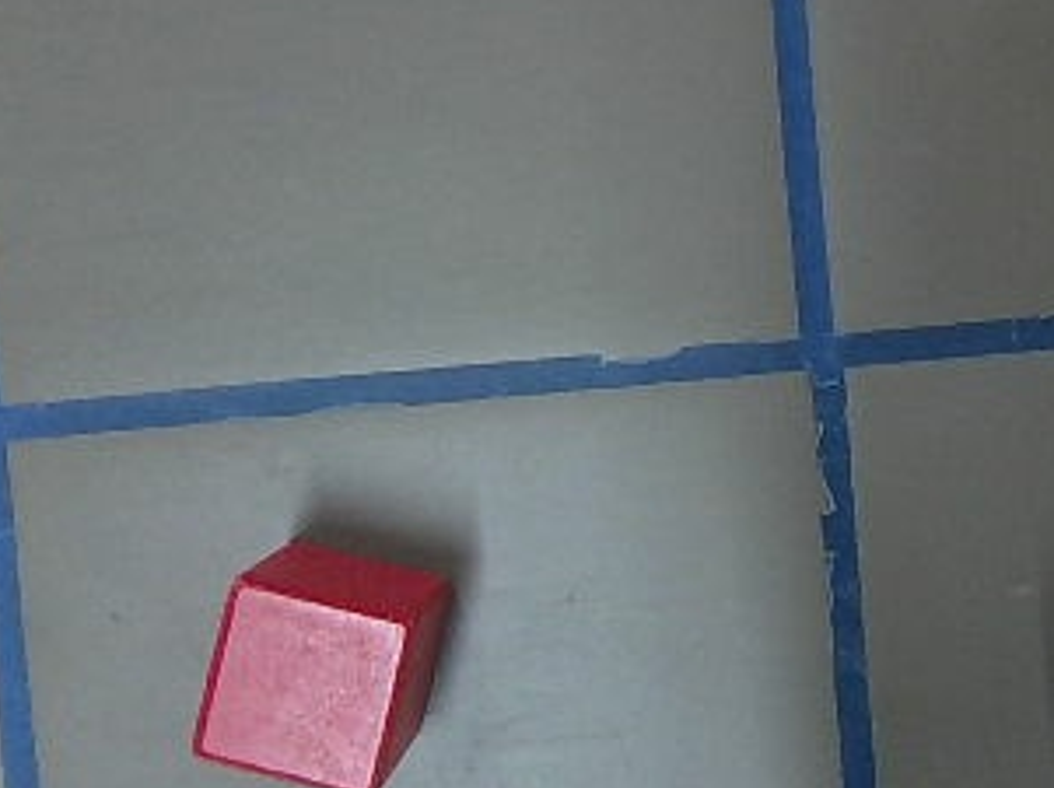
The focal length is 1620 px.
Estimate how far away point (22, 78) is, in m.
0.451
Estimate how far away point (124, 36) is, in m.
0.451
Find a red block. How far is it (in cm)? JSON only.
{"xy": [327, 642], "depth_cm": 40.8}
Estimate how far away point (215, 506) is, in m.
0.457
